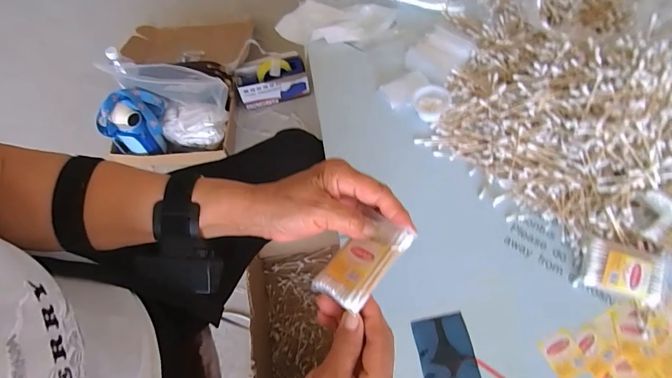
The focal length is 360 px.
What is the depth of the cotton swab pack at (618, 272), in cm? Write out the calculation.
Endpoints: (581, 262), (663, 285)
Physical size ≈ 9.6 cm
Apparent size = √((663 - 581)² + (285 - 262)²) = 85 px
Distance = focal length · physical size / apparent size = 360 · 9.6 / 85 = 40.7 cm
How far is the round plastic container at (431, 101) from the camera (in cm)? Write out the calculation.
Endpoints: (430, 84), (430, 123)
Physical size ≈ 5.6 cm
Apparent size = 123 - 84 = 39 px
Distance = focal length · physical size / apparent size = 360 · 5.6 / 39 = 51.7 cm
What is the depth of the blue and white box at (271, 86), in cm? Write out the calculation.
Endpoints: (236, 89), (305, 71)
Physical size ≈ 21.8 cm
Apparent size = √((305 - 236)² + (89 - 71)²) = 71 px
Distance = focal length · physical size / apparent size = 360 · 21.8 / 71 = 110.5 cm
